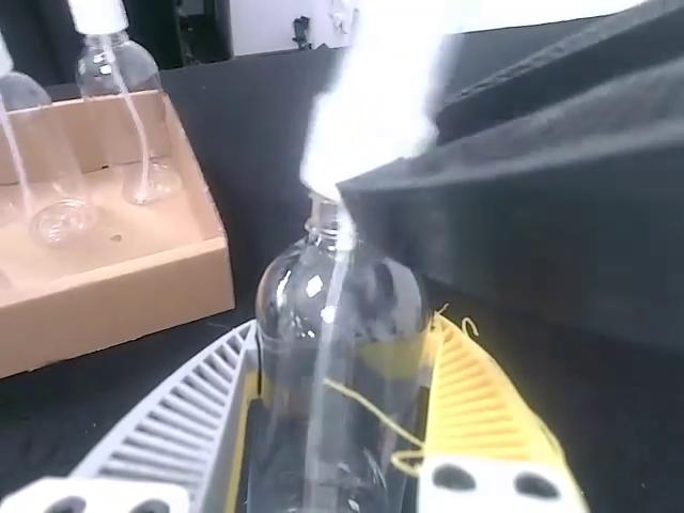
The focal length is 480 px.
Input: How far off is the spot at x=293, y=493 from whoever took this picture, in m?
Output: approximately 0.12 m
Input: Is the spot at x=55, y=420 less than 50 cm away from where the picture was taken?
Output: yes
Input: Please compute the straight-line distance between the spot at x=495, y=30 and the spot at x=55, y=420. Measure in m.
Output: approximately 0.60 m
